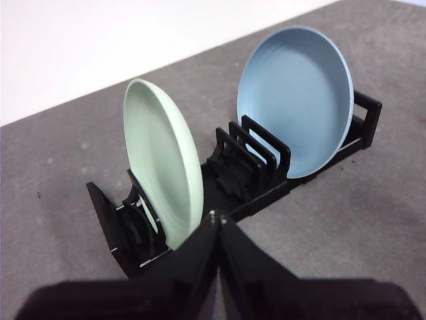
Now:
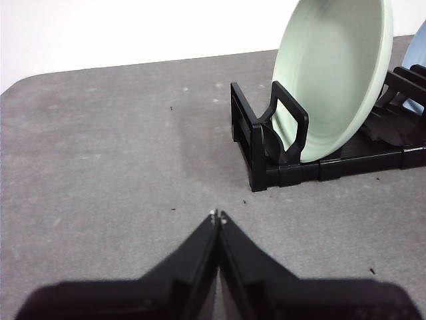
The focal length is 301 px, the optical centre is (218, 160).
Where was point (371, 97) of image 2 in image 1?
[197, 210]
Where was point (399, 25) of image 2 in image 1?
[243, 26]
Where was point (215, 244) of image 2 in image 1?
on the gripper
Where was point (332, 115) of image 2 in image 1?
[182, 202]
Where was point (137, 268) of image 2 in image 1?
out of view
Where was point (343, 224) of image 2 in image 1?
hidden
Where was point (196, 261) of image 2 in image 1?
on the gripper
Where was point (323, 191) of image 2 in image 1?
hidden
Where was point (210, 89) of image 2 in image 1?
[76, 155]
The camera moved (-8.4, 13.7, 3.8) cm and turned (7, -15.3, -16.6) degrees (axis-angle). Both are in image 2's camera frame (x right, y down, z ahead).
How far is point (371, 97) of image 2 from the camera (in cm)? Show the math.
In image 1: (197, 210)
Lens distortion: small
With the camera's turn undone = (197, 210) rotated by (-7, 15.3, 16.6) degrees = (258, 253)
Disparity in y = 253 − 97 = 156 px
Pixels from centre = 253 − 160 = 93 px
Depth = (focal length × move down − pixels from centre × move ahead) / disparity = (301 × 13.7 − 93 × 3.8) / 156 = (4123.7 − 353.4) / 156 = 3770.3 / 156 = 24.2 cm
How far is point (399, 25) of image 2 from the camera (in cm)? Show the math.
In image 1: (243, 26)
Lens distortion: small
With the camera's turn undone = (243, 26) rotated by (-7, 15.3, 16.6) degrees = (358, 84)
Disparity in y = 84 − 25 = 59 px
Pixels from centre = 84 − 160 = -76 px
Depth = (focal length × move down − pixels from centre × move ahead) / disparity = (301 × 13.7 − (-76) × 3.8) / 59 = (4123.7 − (-288.8)) / 59 = 4412.5 / 59 = 74.8 cm
